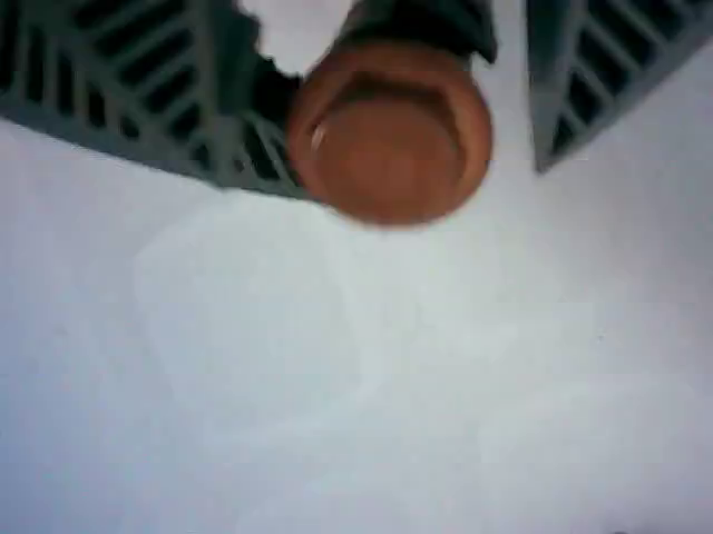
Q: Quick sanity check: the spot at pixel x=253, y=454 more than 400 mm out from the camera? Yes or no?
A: no
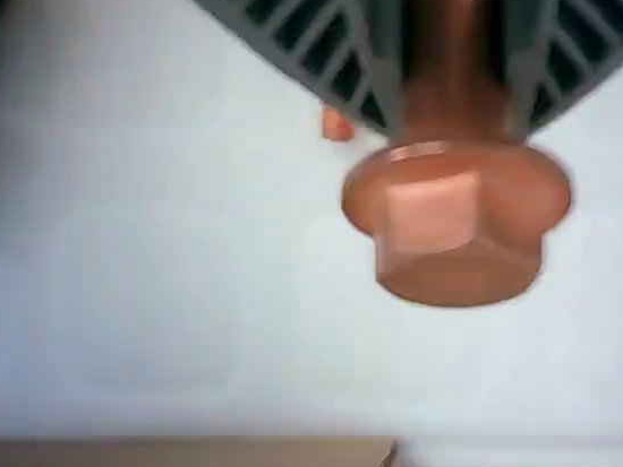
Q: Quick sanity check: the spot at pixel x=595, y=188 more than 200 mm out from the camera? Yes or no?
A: yes
